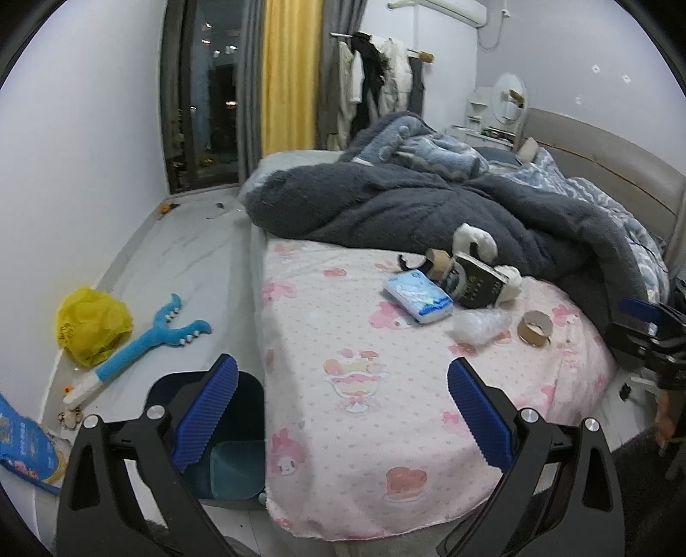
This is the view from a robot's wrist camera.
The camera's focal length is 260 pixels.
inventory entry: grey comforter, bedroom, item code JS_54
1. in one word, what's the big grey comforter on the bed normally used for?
warmth
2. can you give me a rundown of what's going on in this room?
it's a bedroom with a bed in a pink patterned sheet, a bunched-up grey comforter and a few loose items lying on top. clothes hang on a rail near the curtains at the back, and there's a dark tub and a few other things on the floor to the left. dark gripper jaws with blue pads show at the bottom of the view.
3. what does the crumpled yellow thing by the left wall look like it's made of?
it looks like thin plastic.
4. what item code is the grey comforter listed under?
item code JS_54
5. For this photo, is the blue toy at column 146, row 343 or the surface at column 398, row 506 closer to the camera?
Should be the surface at column 398, row 506.
